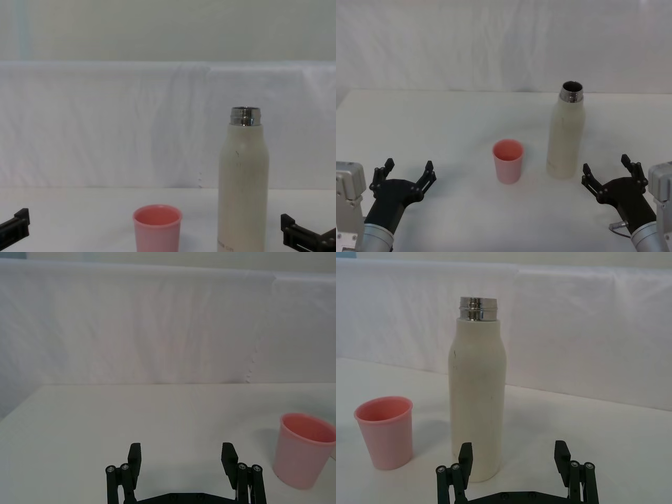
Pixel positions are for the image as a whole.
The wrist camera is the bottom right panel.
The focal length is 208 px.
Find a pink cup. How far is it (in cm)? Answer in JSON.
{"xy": [384, 431], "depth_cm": 25.0}
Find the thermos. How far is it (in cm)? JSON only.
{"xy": [477, 394], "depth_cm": 22.3}
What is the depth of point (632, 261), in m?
0.44
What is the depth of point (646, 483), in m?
0.28
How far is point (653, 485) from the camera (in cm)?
27.9
